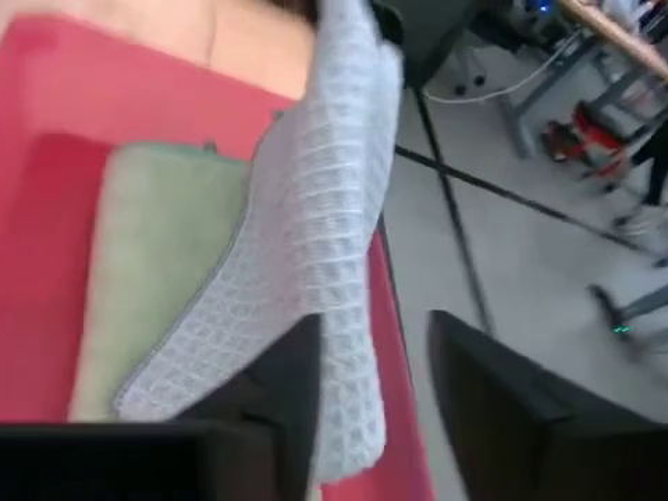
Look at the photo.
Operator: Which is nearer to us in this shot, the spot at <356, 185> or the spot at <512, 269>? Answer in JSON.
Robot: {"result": "spot at <356, 185>"}
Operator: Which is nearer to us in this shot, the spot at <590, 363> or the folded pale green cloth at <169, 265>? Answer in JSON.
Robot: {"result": "folded pale green cloth at <169, 265>"}
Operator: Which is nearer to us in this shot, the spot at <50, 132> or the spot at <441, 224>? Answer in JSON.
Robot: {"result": "spot at <50, 132>"}
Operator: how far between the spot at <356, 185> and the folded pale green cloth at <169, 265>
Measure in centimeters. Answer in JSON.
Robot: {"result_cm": 9.5}
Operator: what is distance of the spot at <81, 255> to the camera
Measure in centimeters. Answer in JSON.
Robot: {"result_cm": 22.3}
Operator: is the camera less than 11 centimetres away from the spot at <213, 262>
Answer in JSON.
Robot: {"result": false}
